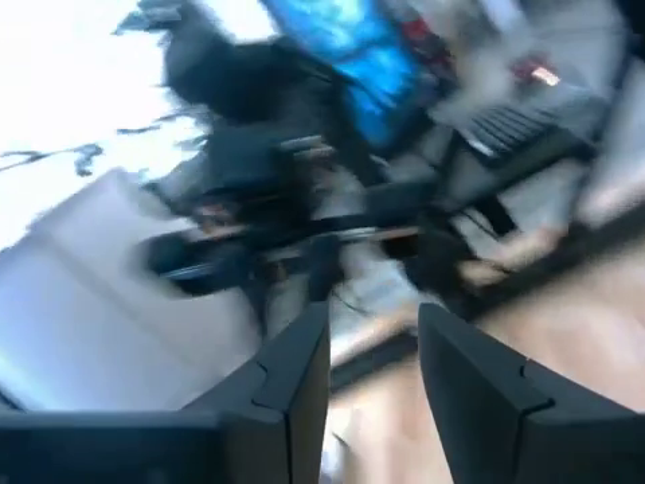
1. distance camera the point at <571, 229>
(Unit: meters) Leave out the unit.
0.603
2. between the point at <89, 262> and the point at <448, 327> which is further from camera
point at <89, 262>
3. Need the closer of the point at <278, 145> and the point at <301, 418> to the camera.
point at <301, 418>
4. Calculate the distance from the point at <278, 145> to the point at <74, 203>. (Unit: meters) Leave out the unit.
0.241
